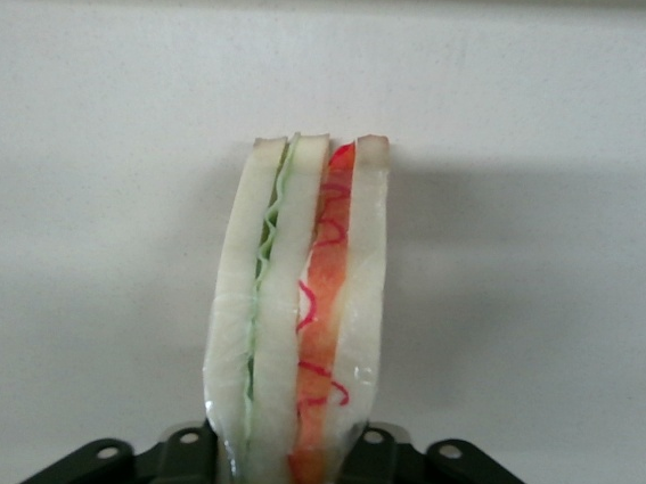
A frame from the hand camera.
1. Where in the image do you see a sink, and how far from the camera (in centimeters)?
I don't see any sink in this image.
2. At which pixel can you see a sandwich, and how far away, in centimeters?
(300, 335), 12.0 cm
3. Find the depth of the spot at pixel (413, 280). Use a full sentence.
Relative to the camera, the spot at pixel (413, 280) sits at a depth of 18.5 cm.
